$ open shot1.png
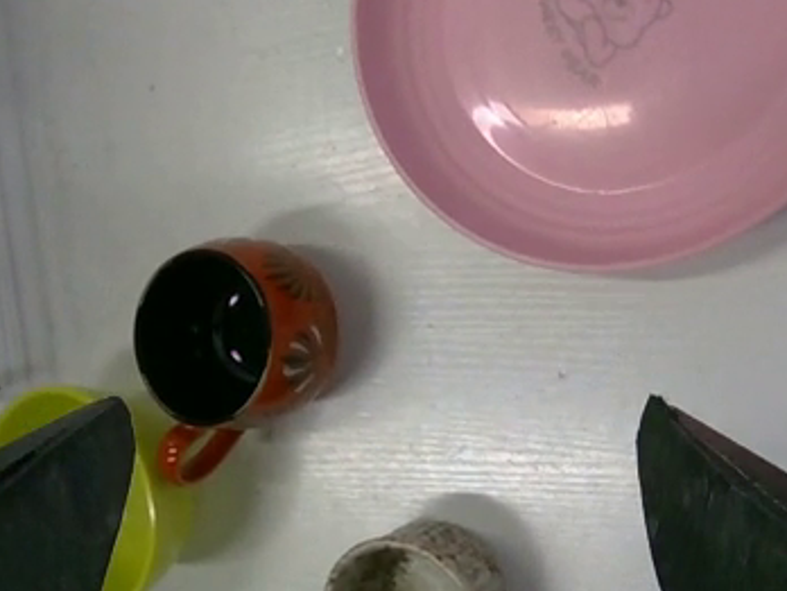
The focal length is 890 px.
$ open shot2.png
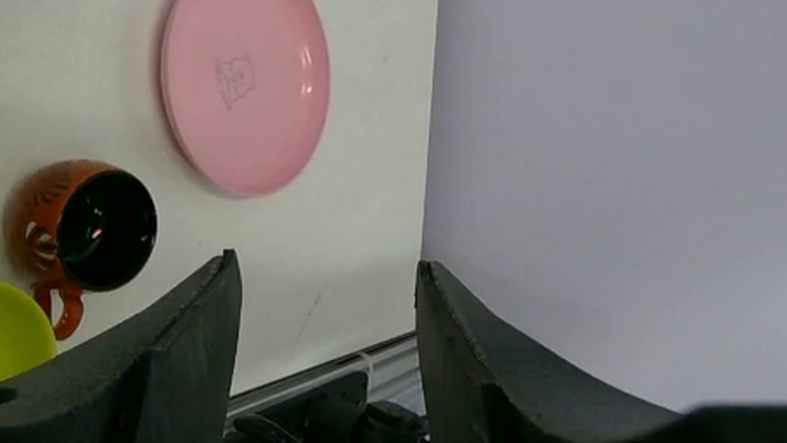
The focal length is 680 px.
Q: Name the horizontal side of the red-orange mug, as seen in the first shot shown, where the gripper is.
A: right
